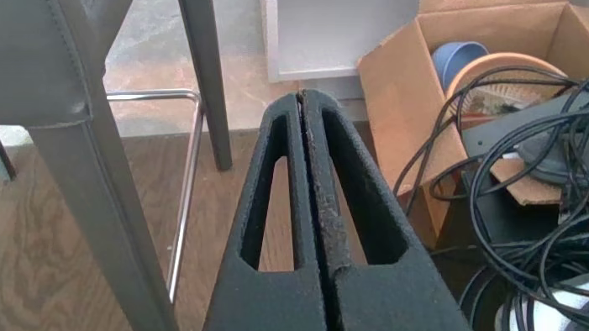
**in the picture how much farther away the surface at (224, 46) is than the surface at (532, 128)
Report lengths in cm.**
Roughly 55.9 cm.

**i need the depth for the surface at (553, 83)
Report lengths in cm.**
Roughly 73.4 cm.

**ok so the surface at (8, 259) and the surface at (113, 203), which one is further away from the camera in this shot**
The surface at (8, 259).

